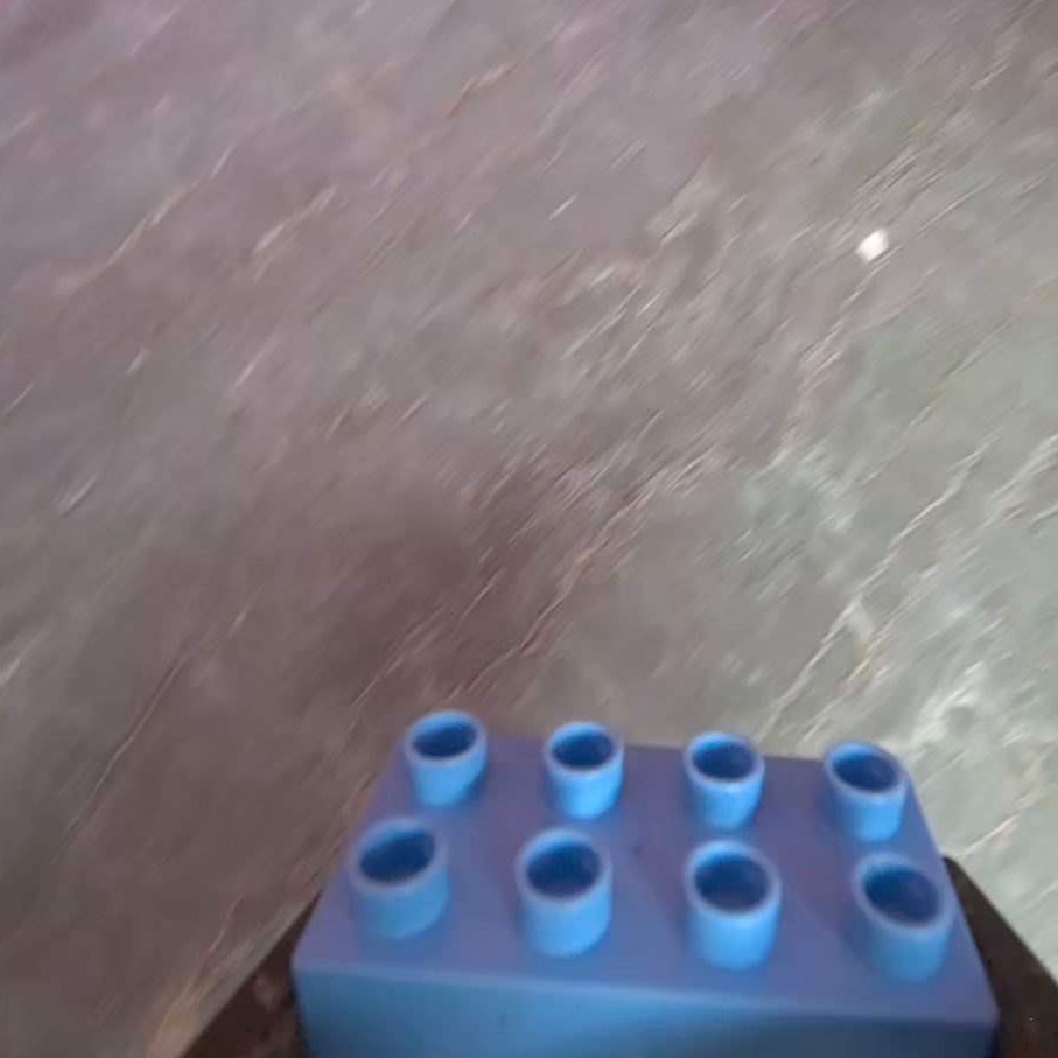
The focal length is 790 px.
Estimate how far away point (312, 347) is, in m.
0.248
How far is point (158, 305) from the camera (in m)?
0.258
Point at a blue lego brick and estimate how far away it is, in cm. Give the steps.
Pixel: (814, 1053)
Opposite edges: (315, 911), (982, 968)
Apparent size = √((982 − 315)² + (968 − 911)²) = 669 px
Actual size ≈ 6.4 cm
Depth = focal length × actual size ÷ apparent size = 790 × 6.4 ÷ 669 = 7.6 cm
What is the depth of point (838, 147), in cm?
25.1
